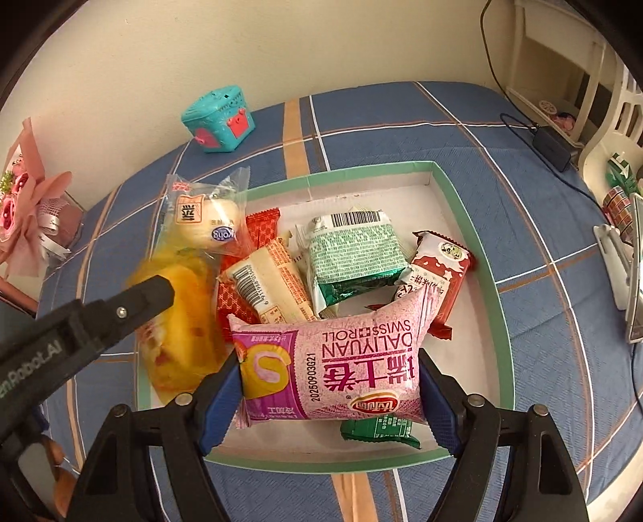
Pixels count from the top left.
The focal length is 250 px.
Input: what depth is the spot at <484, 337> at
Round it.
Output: 15 centimetres
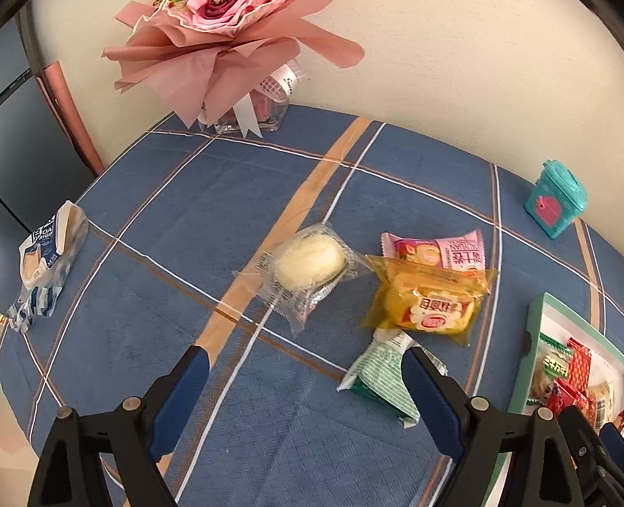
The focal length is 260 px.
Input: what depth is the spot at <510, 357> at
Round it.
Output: 19 centimetres
